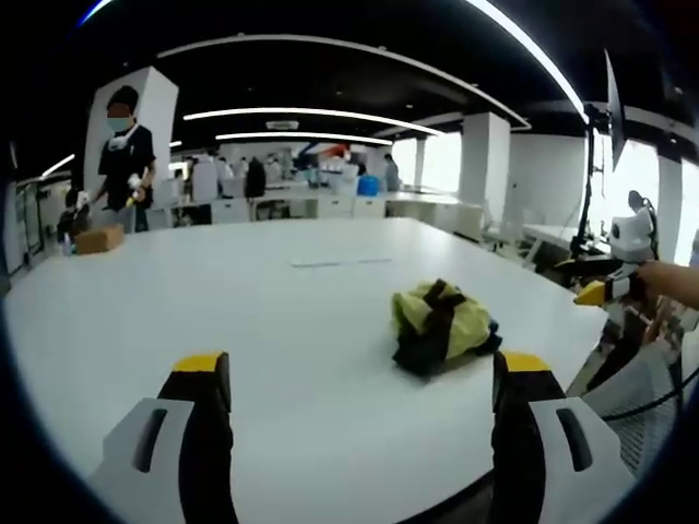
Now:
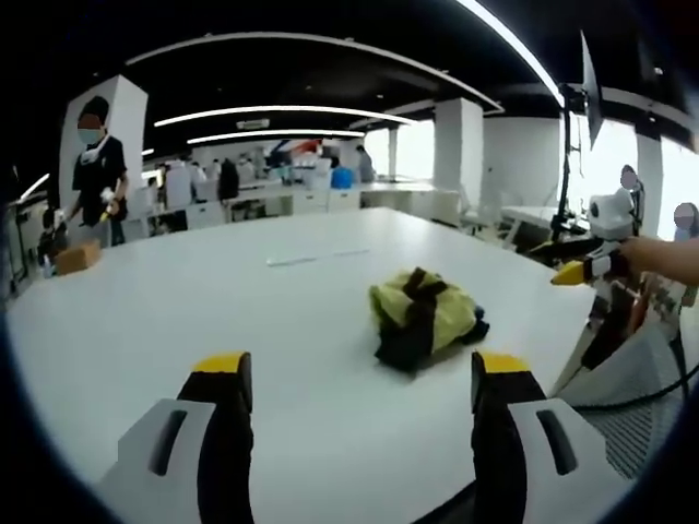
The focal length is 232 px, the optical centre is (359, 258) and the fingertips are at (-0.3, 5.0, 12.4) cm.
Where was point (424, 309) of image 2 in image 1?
[442, 319]
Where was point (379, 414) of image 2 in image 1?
[392, 413]
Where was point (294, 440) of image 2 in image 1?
[305, 434]
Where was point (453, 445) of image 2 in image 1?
[460, 448]
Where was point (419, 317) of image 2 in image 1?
[437, 325]
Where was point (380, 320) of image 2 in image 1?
[400, 326]
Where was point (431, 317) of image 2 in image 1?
[448, 326]
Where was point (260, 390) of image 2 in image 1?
[268, 387]
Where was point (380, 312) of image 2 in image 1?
[401, 318]
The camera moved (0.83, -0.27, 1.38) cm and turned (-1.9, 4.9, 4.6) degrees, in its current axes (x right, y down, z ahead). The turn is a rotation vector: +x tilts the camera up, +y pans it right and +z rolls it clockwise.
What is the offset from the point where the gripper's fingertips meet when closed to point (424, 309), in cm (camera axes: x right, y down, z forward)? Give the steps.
Match in image 1: (442, 319)
Lens distortion: small
With the camera's turn undone = (442, 319) rotated by (1.9, -4.9, -4.6) degrees = (424, 304)
Disparity in y = 304 - 309 = -5 px, too small to triangulate
Estimated depth: about 28.8 cm
Right of the camera: about 8.4 cm
Down from the camera: about 6.7 cm
Offset = (right, down, depth) - fingertips = (8.4, 6.7, 28.8) - (-0.3, 5.0, 12.4) = (8.7, 1.7, 16.4) cm
Between the fingers? no
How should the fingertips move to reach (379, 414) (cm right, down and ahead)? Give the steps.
Match in image 1: (392, 413)
Lens distortion: too large to triangulate
Estimated depth: about 20.0 cm
Right of the camera: about 2.1 cm
Down from the camera: about 16.2 cm
Offset = (right, down, depth) - fingertips = (2.1, 16.2, 20.0) - (-0.3, 5.0, 12.4) = (2.4, 11.2, 7.6) cm
Between the fingers? no
